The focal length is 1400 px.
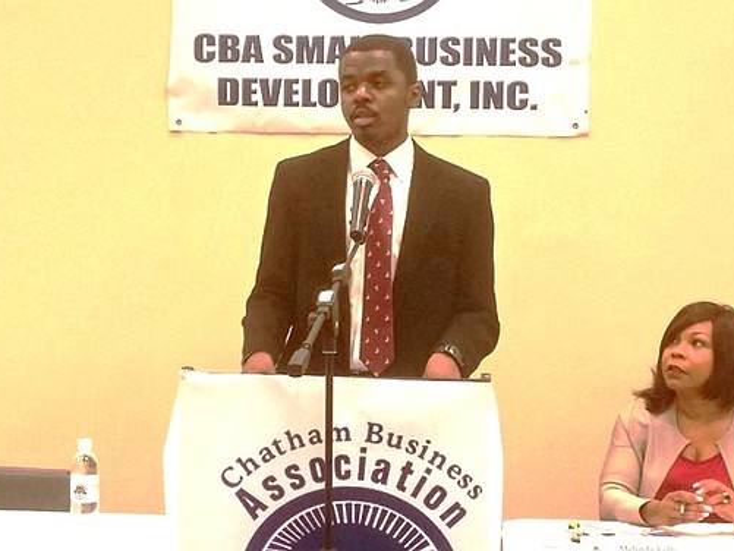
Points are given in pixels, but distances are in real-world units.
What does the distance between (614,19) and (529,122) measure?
15.9 inches

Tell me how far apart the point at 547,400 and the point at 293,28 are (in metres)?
1.38

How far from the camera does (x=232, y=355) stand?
4.36 metres

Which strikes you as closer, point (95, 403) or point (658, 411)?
point (658, 411)

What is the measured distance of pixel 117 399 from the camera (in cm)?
441

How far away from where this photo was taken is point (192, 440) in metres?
2.42

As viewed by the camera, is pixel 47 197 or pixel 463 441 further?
pixel 47 197

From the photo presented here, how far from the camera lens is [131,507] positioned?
14.6ft

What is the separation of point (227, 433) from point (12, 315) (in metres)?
2.19

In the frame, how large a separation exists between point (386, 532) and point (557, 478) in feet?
6.63

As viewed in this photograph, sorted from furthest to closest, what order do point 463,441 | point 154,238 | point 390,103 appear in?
1. point 154,238
2. point 390,103
3. point 463,441

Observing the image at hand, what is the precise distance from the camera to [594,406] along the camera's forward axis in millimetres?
4314

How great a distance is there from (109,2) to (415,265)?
141 centimetres

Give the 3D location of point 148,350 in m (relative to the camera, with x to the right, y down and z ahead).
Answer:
(-0.68, 0.24, 4.39)

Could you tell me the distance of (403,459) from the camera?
7.84ft

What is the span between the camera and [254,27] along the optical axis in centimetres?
429

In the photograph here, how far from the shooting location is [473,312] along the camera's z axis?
3699mm

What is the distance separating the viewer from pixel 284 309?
3.69m

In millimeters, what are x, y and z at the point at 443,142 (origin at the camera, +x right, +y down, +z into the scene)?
(232, -404, 4279)

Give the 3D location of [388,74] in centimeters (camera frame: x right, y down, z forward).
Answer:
(6, -53, 371)

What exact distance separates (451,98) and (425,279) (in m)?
0.81

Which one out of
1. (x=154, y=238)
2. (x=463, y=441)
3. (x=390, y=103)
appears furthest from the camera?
(x=154, y=238)

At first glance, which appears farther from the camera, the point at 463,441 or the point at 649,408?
the point at 649,408
